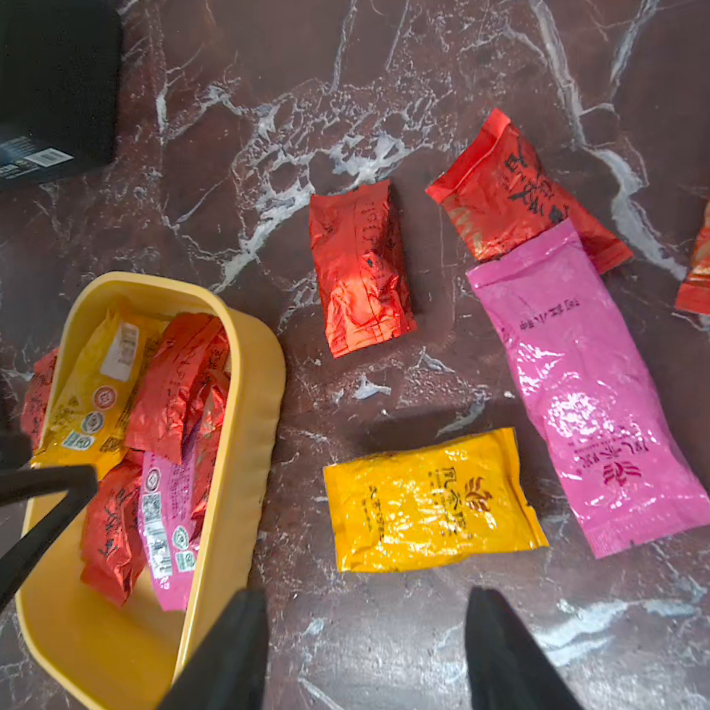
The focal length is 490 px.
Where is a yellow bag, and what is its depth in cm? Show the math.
Pixel: (426, 508)
Endpoints: (333, 525), (520, 488)
Size in pixels = √((520 - 333)² + (525 - 488)²) = 191 px
Physical size ≈ 10.3 cm
Distance from the camera = focal length · physical size / size in pixels = 490 · 10.3 / 191 = 26.4 cm
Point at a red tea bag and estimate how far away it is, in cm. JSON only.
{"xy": [498, 194], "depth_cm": 25.0}
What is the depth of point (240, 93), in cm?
38.4
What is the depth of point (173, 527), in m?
0.310
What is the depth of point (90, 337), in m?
0.353
